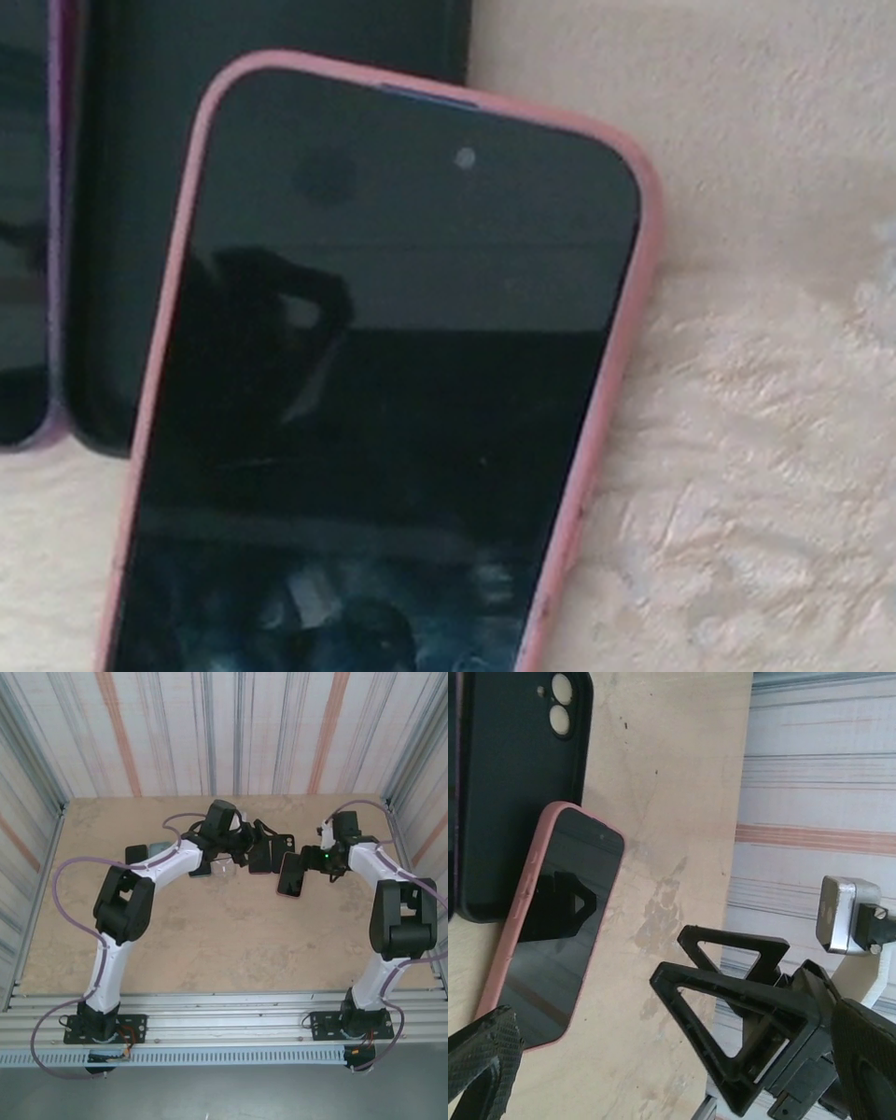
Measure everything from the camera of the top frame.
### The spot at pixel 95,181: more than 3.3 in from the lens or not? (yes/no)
Yes.

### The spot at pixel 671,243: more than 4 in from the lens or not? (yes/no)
Yes.

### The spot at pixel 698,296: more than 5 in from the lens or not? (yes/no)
Yes.

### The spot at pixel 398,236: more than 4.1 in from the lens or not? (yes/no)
Yes.

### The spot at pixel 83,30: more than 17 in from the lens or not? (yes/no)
No.

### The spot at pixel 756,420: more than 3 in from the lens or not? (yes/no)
Yes.

